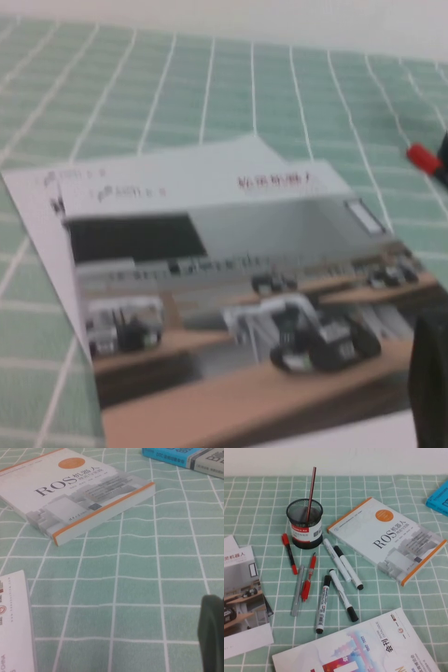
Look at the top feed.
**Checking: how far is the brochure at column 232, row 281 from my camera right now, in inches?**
Around 13.5 in.

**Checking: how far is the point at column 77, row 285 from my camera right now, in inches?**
Around 13.0 in.

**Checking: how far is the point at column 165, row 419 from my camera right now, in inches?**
Around 10.1 in.

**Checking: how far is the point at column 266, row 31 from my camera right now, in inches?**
Around 29.1 in.

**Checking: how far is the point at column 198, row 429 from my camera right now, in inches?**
Around 10.0 in.

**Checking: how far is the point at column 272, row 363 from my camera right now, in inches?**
Around 11.4 in.

